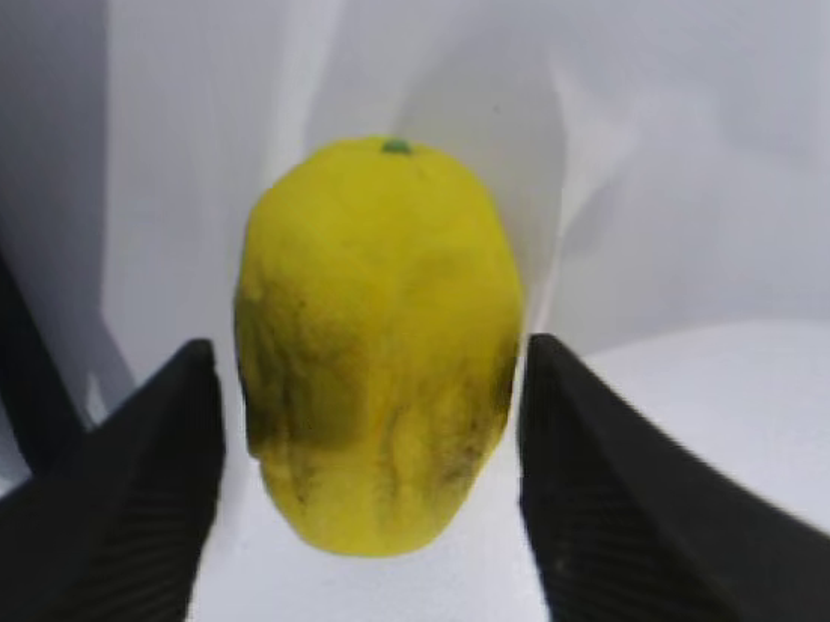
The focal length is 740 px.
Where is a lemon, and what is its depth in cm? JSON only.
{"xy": [380, 294], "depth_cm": 10.5}
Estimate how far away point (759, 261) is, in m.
0.12
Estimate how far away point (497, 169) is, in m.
0.13
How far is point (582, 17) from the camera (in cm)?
11.9
